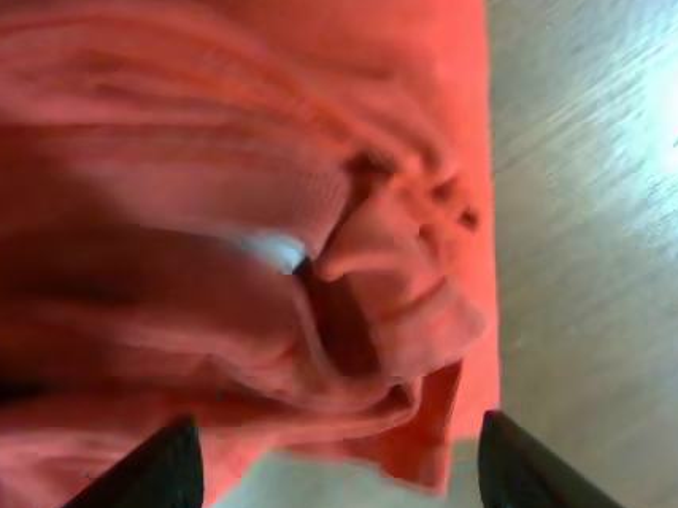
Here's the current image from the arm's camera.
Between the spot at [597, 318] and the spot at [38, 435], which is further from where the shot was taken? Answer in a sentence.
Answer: Of the spot at [38, 435] and the spot at [597, 318], the one with the larger depth is the spot at [597, 318].
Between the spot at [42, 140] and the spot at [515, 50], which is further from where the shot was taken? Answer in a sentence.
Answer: Of the spot at [515, 50] and the spot at [42, 140], the one with the larger depth is the spot at [515, 50].
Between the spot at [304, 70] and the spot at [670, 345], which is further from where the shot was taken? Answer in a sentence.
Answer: Of the spot at [670, 345] and the spot at [304, 70], the one with the larger depth is the spot at [670, 345].
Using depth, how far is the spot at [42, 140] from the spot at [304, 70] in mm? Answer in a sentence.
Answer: The segment joining the spot at [42, 140] and the spot at [304, 70] has a length of 57 millimetres.
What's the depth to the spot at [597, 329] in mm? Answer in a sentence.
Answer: Looking through the camera, the spot at [597, 329] is about 192 millimetres away.
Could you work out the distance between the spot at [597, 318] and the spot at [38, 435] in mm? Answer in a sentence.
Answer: As the crow flies, the spot at [597, 318] to the spot at [38, 435] is 181 millimetres.
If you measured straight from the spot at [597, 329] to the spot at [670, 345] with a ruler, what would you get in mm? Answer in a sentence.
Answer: The distance separating the spot at [597, 329] and the spot at [670, 345] is roughly 32 millimetres.
